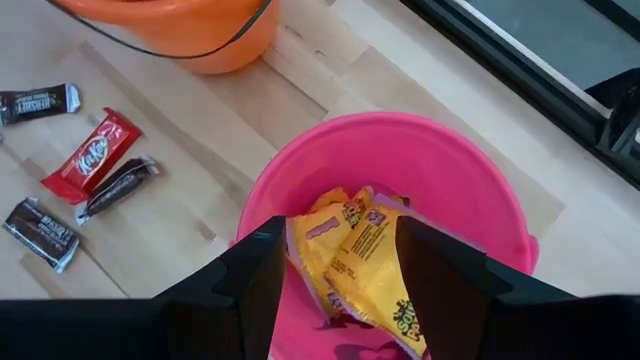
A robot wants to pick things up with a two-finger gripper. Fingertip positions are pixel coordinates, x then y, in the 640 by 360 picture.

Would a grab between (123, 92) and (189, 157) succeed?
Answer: No

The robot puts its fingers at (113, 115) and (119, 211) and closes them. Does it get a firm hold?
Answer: No

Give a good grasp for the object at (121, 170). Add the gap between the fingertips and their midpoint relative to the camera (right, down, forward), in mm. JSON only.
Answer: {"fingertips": [[73, 145], [139, 203]], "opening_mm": 82, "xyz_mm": [-186, -4, 282]}

